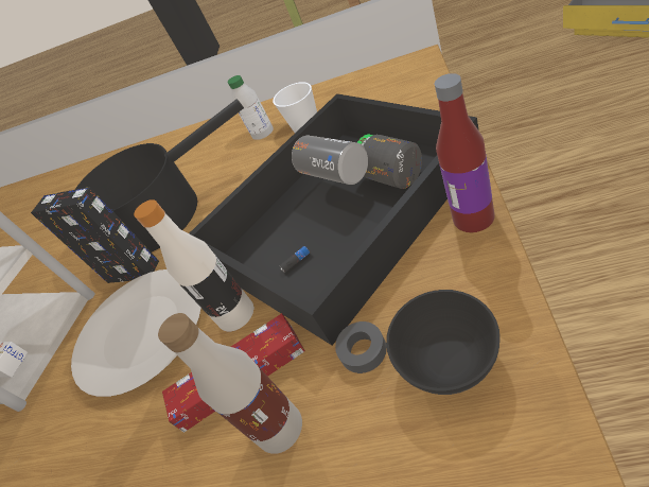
Q: What's the depth to the jar at (391, 160)?
A: 732 mm
Q: What's the length of the vector from the battery at (294, 259) to the jar at (391, 160)?
A: 214 mm
Q: How far off is the point at (127, 213) from whoever took this picture?
A: 842 mm
Q: From where the camera stands, is the bottle at (251, 108) or the battery at (294, 259) closer?
A: The battery
